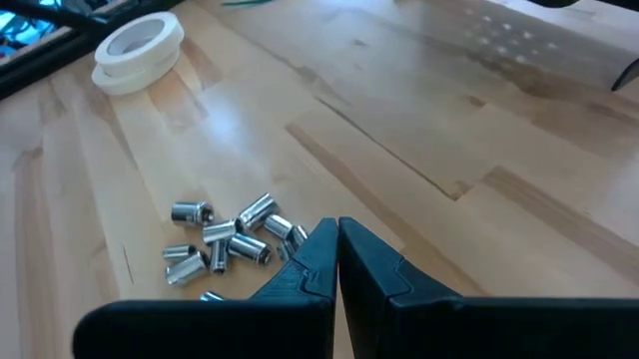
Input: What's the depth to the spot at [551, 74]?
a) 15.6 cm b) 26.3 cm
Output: b
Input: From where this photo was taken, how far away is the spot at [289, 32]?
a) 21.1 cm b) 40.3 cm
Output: b
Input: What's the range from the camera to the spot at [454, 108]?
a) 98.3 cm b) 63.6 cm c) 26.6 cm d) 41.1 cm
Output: c
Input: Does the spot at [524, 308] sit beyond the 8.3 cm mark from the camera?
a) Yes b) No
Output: b
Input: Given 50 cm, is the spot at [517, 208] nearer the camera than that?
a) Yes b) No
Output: a
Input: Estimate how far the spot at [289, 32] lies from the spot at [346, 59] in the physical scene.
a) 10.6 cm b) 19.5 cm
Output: a
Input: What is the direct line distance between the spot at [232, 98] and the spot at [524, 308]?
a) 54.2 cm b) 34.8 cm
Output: b
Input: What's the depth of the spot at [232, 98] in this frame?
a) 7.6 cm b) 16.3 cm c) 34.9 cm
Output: c
